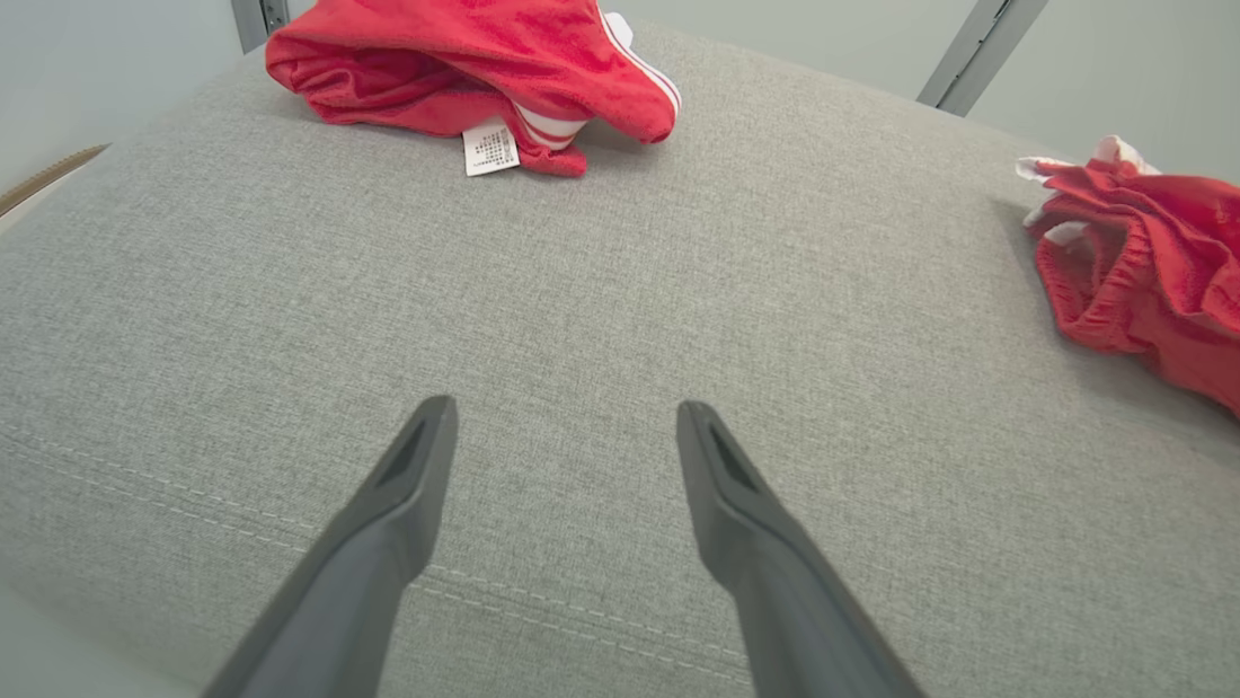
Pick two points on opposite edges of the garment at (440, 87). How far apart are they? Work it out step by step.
Real size: about 19.2 cm
Edges: (288, 87), (676, 87)
Size in the image = 676 - 288 = 388 px
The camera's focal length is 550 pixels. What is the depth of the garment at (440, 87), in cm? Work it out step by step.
Distance from the camera = focal length * real size / size in the image = 550 * 19.2 / 388 = 27.2 cm
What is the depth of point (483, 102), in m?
0.258
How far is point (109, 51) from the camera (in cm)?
55.5
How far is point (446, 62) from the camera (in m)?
0.257
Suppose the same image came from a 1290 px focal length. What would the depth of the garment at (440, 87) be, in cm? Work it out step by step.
Distance from the camera = focal length * real size / size in the image = 1290 * 19.2 / 388 = 63.8 cm
